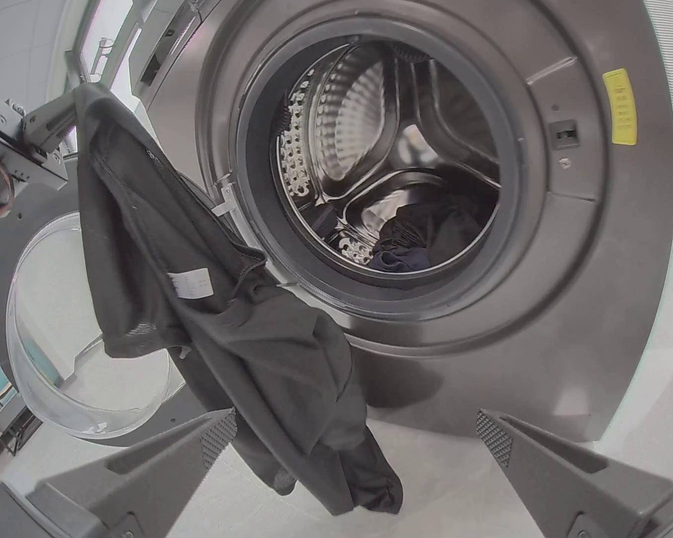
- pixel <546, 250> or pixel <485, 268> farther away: pixel <485, 268>
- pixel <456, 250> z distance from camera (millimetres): 327
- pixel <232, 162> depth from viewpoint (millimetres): 315
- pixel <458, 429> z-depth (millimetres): 373
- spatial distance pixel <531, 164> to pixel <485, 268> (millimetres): 102
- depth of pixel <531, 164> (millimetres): 161
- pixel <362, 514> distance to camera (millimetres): 330
